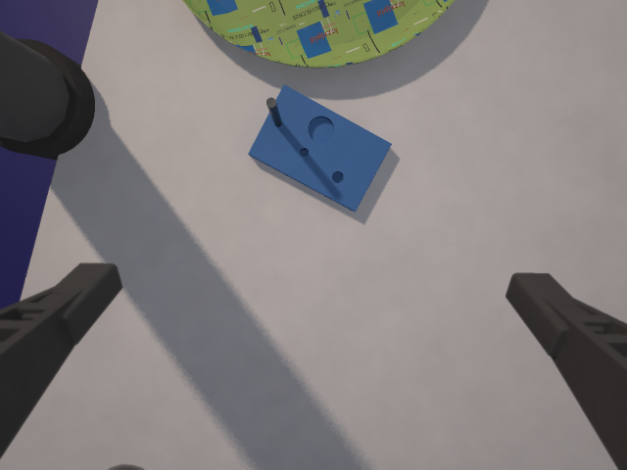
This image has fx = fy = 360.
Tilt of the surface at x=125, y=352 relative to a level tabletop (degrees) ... 0°
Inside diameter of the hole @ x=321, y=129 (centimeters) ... 2.2 centimetres
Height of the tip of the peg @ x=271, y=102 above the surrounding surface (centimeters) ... 5.8 centimetres
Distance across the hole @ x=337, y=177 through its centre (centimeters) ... 1.0 centimetres
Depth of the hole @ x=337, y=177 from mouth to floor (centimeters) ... 0.7 centimetres
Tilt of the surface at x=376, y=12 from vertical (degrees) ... 90°
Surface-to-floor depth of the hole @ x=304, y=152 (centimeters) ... 0.9 centimetres
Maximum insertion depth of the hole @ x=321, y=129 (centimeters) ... 0.5 centimetres
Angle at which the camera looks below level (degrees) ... 86°
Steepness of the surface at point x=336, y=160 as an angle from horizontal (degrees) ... 0°
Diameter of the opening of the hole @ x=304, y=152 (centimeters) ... 0.7 centimetres
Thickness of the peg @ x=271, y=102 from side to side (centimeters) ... 0.7 centimetres
